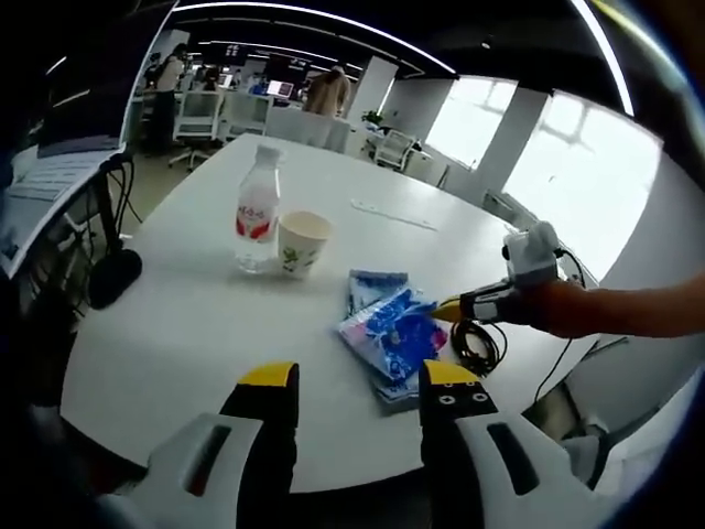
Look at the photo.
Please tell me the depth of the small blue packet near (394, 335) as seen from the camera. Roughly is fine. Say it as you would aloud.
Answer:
Twenty-eight centimetres.
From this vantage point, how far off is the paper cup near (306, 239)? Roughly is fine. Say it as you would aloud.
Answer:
Twenty-eight centimetres.
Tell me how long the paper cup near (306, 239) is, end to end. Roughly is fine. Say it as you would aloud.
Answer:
Nine centimetres.
